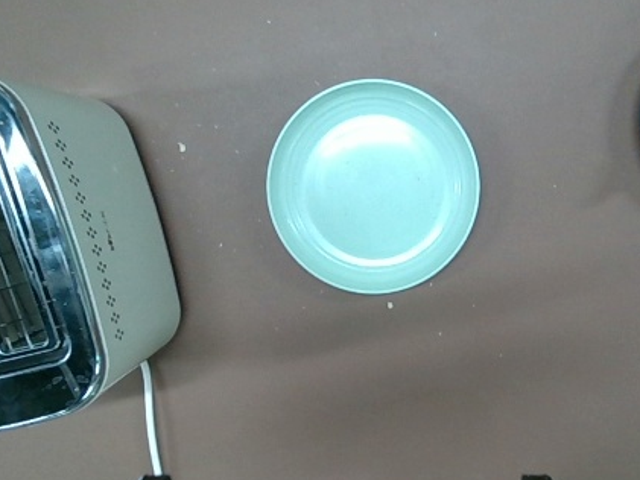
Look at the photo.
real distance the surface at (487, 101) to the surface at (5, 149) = 15.6 inches
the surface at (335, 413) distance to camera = 23.8 inches
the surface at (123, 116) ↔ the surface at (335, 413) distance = 14.2 inches
